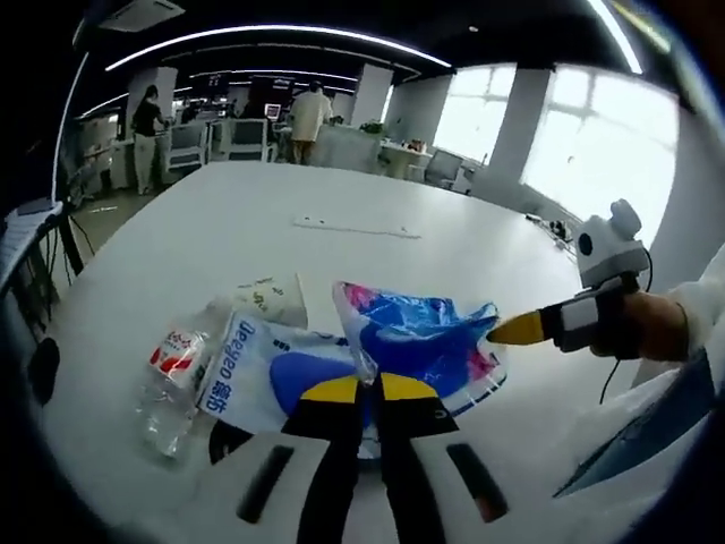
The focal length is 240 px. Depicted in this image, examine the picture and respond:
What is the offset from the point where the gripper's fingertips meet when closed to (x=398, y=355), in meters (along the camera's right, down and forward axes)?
(0.018, -0.003, 0.002)

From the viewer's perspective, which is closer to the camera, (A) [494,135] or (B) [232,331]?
(B) [232,331]

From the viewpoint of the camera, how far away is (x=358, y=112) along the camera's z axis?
183.54 inches

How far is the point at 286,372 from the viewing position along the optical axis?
18.4 cm

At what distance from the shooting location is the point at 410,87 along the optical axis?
185.43 inches

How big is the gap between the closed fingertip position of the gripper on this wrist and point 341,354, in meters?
0.12

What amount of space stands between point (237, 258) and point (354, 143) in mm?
1434

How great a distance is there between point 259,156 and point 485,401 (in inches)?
105.75

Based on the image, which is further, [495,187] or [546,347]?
[495,187]

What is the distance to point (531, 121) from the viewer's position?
195.1 centimetres

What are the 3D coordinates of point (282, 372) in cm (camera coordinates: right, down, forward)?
(-7.6, 8.8, 18.3)

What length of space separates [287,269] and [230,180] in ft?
1.70

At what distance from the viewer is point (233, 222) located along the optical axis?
0.43m

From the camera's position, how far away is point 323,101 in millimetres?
2192

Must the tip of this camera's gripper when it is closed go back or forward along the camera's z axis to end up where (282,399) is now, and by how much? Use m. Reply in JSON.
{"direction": "forward", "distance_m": 0.039}

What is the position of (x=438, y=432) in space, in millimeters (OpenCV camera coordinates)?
(23, 54, 64)

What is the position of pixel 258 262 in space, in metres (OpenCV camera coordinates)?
(-0.175, -0.012, 0.346)

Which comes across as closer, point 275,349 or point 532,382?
point 275,349

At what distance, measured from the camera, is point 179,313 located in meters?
0.23

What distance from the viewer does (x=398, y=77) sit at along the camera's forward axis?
4625 mm

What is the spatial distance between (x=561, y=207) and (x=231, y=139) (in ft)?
11.43

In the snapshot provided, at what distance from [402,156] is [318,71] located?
3.54 m

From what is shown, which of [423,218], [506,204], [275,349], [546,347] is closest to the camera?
[275,349]

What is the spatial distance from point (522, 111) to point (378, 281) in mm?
3198

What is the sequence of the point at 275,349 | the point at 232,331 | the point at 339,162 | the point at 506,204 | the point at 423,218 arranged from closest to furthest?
the point at 232,331
the point at 275,349
the point at 423,218
the point at 339,162
the point at 506,204

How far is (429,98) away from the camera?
403.7 centimetres

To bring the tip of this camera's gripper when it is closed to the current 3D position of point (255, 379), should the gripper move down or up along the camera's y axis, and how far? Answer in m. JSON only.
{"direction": "down", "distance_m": 0.042}
